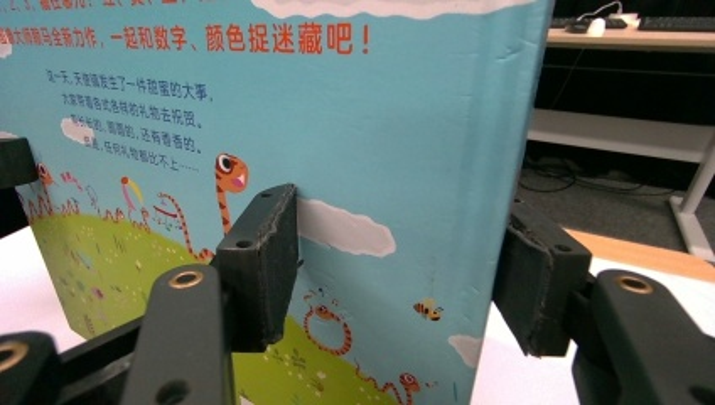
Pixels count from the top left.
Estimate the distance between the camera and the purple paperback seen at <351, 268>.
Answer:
Not found.
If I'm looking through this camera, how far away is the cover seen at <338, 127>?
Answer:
0.082 m.
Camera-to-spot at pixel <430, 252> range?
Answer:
0.081 m.
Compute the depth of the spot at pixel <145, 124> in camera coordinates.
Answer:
0.132 m.
